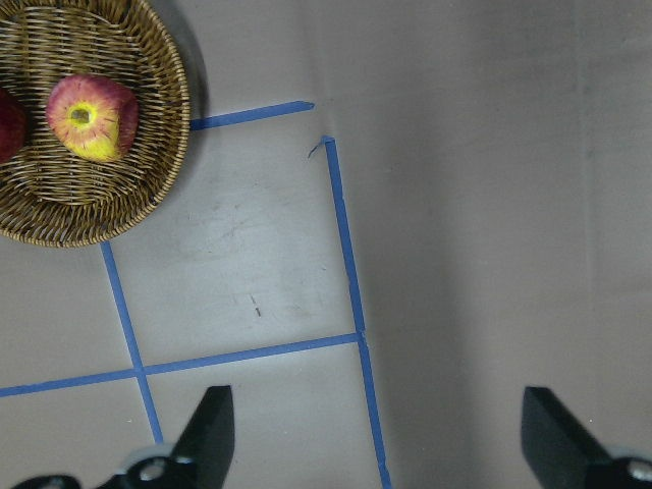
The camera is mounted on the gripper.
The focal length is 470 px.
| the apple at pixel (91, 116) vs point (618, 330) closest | The apple at pixel (91, 116). |
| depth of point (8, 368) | 19 in. |
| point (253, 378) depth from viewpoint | 19 in. |
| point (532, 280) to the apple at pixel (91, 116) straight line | 17 in. |
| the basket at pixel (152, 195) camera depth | 17 in. |
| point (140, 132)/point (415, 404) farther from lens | Point (415, 404). |
